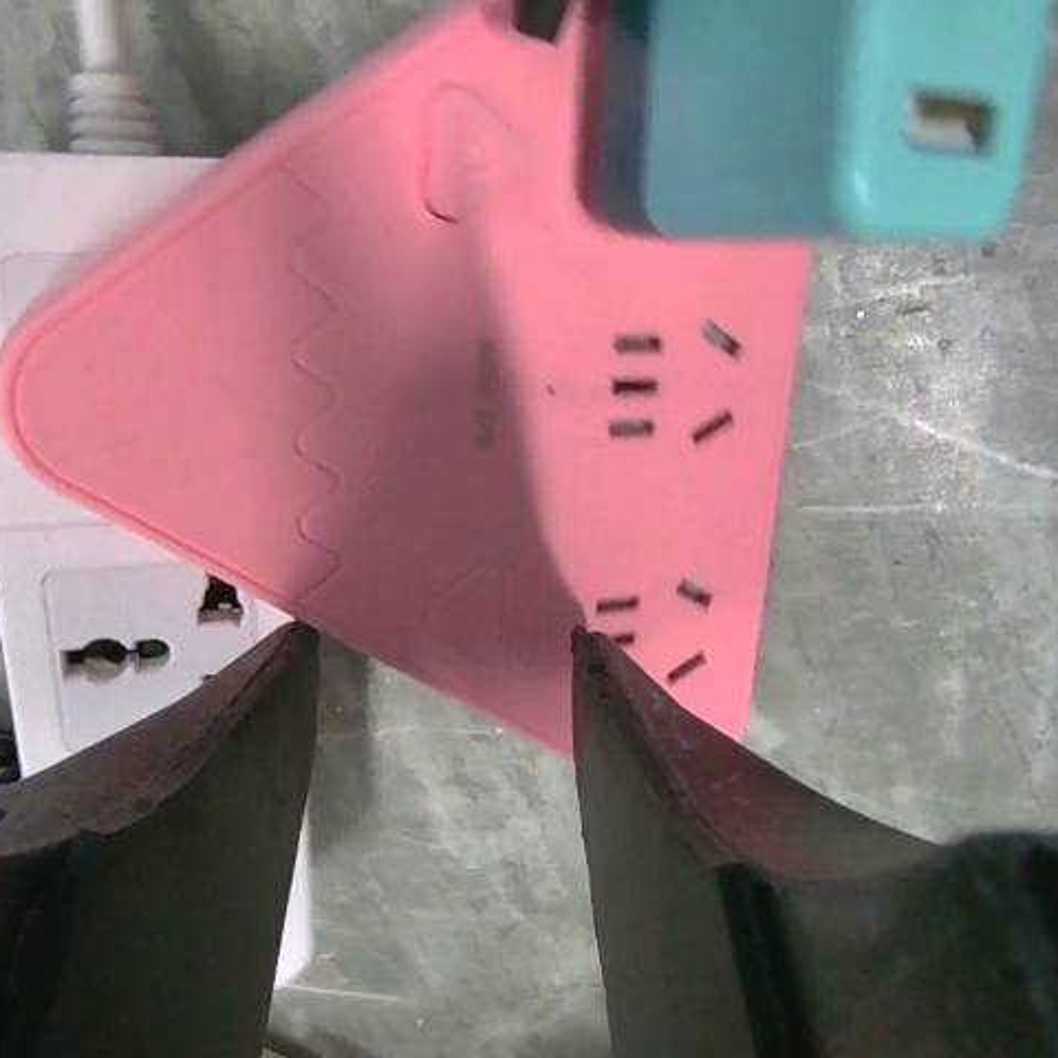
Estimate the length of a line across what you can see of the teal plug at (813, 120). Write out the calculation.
True size ≈ 5.0 cm
Endpoints: (602, 120), (1032, 120)
Size in the image = 1032 - 602 = 430 px
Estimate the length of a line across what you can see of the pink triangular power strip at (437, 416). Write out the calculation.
True size ≈ 7.6 cm
Endpoints: (326, 629), (578, 151)
Size in the image = sqrt((578 - 326)^2 + (629 - 151)^2) = 540 px
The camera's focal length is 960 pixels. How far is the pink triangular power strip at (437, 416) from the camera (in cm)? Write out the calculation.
Depth = focal length * true size / size in the image = 960 * 7.6 / 540 = 13.5 cm
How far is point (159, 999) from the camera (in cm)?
7.7
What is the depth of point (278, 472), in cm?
13.0
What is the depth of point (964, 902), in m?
0.037
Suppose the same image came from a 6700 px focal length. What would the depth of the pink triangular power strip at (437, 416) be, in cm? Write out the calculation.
Depth = focal length * true size / size in the image = 6700 * 7.6 / 540 = 94.3 cm
